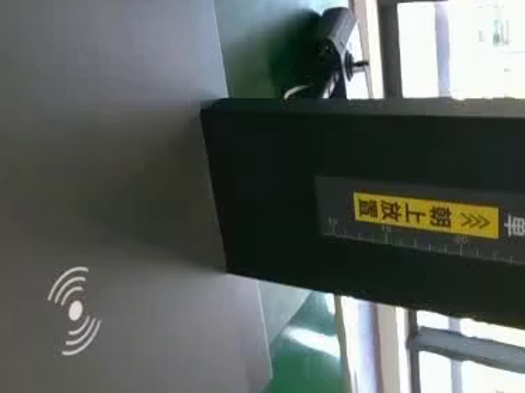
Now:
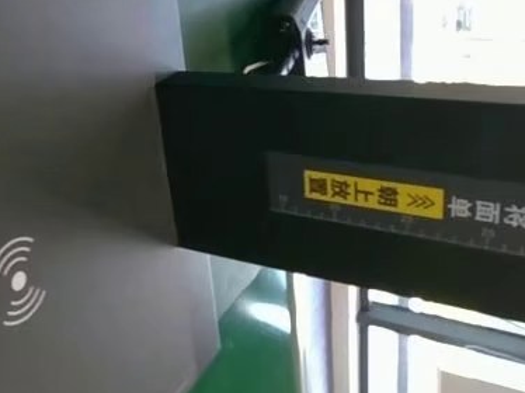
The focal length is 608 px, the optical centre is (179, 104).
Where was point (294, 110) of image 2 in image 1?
[339, 132]
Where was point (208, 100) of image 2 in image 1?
[253, 126]
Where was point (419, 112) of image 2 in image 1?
[468, 131]
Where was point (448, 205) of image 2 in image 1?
[504, 224]
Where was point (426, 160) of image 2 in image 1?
[478, 179]
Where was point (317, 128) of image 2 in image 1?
[365, 150]
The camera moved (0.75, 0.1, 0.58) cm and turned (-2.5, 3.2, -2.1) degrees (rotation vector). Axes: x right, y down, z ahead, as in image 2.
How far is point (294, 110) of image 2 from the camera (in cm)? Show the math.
Same point in image 1: (339, 132)
Lens distortion: small
Corrected for the turn = (339, 132) rotated by (2.5, -3.2, 2.1) degrees = (302, 110)
Shift in x = 302 − 294 = 8 px, too small to triangulate
Depth by eye ≈ 37.7 cm
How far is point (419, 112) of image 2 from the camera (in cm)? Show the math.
Same point in image 1: (468, 131)
Lens distortion: small
Corrected for the turn = (468, 131) rotated by (2.5, -3.2, 2.1) degrees = (426, 114)
Shift in x = 426 − 419 = 7 px, too small to triangulate
Depth by eye ≈ 34.5 cm
